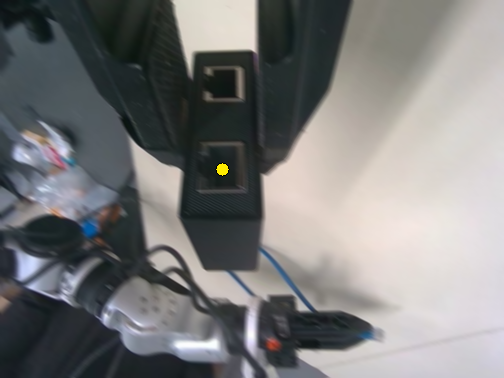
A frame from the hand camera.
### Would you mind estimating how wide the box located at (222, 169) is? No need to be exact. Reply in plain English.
Just about 19 millimetres.

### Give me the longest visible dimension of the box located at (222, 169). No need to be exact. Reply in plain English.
Roughly 69 millimetres.

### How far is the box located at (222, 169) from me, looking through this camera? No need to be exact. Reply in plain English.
Looks like 77 millimetres.

